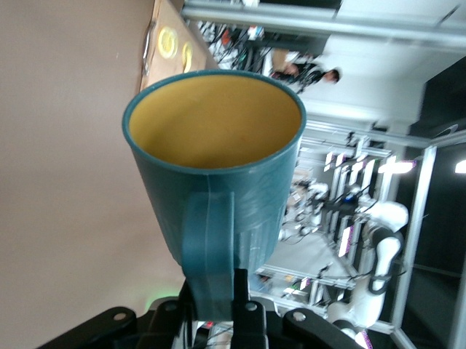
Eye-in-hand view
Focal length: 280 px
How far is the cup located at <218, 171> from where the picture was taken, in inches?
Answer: Roughly 3.9 in from the viewpoint.
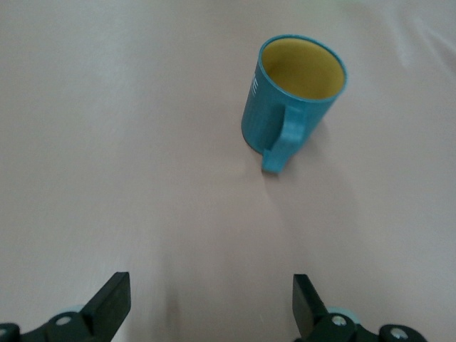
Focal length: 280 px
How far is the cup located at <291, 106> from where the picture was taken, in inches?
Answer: Roughly 8.7 in from the viewpoint.
